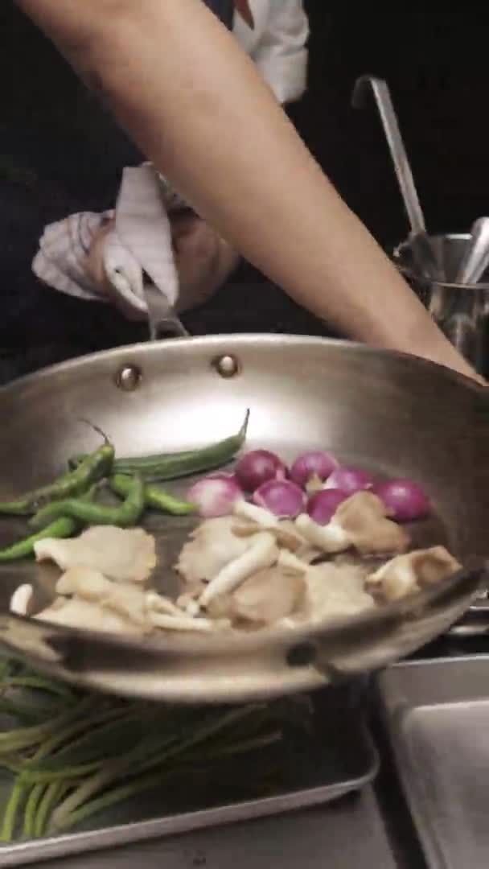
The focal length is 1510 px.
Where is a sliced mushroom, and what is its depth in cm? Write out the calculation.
Pixel: (104, 553)
Endpoints: (34, 549), (155, 555)
Apparent span = sqrt((155 - 34)^2 + (555 - 549)^2) = 121 px
Real span: about 6.3 cm
Depth = focal length * real span / apparent span = 1510 * 6.3 / 121 = 78.6 cm
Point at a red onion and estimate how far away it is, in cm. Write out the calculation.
Pixel: (403, 500)
Endpoints: (376, 485), (427, 512)
Apparent span = sqrt((427 - 376)^2 + (512 - 485)^2) = 58 px
Real span: about 3.1 cm
Depth = focal length * real span / apparent span = 1510 * 3.1 / 58 = 80.7 cm
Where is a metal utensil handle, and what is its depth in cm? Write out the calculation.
Pixel: (393, 147)
Endpoints: (369, 76), (423, 232)
Apparent span = sqrt((423 - 369)^2 + (232 - 76)^2) = 165 px
Real span: about 12.8 cm
Depth = focal length * real span / apparent span = 1510 * 12.8 / 165 = 117.1 cm
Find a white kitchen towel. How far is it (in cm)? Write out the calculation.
Pixel: (120, 247)
Endpoints: (45, 282), (179, 203)
Apparent span = sqrt((179 - 45)^2 + (282 - 203)^2) = 156 px
Real span: about 10.6 cm
Depth = focal length * real span / apparent span = 1510 * 10.6 / 156 = 102.6 cm
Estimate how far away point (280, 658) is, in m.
0.623
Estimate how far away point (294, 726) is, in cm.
75.5
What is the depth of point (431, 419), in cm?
82.7
